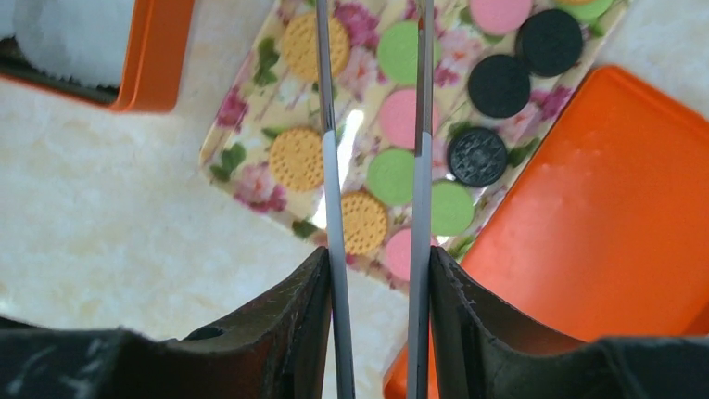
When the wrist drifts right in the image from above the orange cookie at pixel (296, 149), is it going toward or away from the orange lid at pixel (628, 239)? toward
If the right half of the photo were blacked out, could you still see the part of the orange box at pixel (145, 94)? yes
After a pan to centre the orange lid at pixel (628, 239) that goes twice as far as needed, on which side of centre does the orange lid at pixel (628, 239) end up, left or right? left
